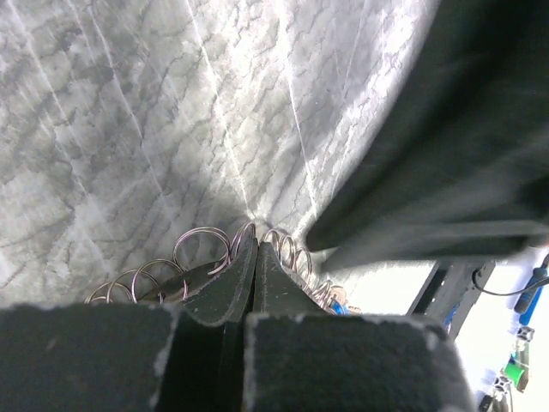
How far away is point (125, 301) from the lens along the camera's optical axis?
129 millimetres

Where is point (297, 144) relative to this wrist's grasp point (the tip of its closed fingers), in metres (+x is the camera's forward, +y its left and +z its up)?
(0.017, -0.018, 0.049)

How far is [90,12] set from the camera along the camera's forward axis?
0.100m

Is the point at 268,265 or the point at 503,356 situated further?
the point at 503,356

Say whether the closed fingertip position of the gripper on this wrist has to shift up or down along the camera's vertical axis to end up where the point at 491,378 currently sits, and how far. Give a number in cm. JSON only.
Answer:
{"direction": "down", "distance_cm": 30.7}

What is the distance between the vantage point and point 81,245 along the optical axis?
0.373 feet

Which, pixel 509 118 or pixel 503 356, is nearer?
pixel 509 118

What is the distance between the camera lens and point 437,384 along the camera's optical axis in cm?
2.9

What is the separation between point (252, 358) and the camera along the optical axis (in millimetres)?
31

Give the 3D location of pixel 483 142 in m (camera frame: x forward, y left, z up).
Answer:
(0.083, -0.053, 0.017)

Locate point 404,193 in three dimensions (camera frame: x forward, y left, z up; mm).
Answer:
(102, -40, 4)

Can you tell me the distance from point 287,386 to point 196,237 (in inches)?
4.65

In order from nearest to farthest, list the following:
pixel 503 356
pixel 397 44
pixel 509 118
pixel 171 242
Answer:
pixel 509 118 → pixel 171 242 → pixel 397 44 → pixel 503 356

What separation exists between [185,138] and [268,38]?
0.057 metres

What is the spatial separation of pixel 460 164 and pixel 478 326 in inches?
19.09

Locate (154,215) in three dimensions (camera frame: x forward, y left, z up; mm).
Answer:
(128, 45, -3)

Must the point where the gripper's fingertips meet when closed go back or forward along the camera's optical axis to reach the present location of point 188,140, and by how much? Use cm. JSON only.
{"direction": "back", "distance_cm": 2.0}

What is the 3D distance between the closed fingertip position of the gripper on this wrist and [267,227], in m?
0.020

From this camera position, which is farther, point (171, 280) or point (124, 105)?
point (171, 280)

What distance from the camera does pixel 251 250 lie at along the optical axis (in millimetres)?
127

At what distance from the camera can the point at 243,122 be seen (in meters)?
0.143

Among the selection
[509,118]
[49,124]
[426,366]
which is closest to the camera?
[426,366]

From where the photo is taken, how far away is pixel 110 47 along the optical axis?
0.105 meters

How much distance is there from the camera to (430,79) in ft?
0.321

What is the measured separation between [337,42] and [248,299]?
140 mm

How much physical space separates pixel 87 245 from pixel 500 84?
0.131 metres

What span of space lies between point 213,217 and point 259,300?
0.070 m
